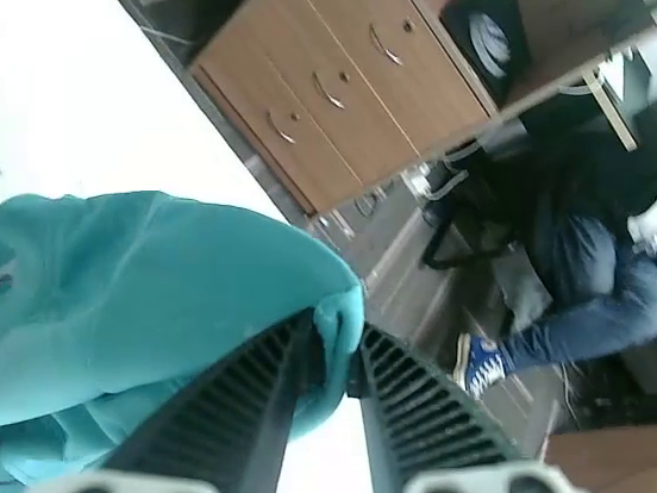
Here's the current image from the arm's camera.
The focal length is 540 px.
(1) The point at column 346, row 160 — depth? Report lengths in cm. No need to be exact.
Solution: Roughly 138 cm.
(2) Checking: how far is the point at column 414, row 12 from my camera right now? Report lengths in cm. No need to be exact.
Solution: Roughly 111 cm.
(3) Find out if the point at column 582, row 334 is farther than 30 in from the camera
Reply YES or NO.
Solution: YES.
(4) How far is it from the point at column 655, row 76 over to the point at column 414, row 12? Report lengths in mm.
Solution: Roughly 1042 mm.
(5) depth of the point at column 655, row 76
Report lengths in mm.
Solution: Roughly 1674 mm.
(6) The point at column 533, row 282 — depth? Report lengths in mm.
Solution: Roughly 2048 mm.
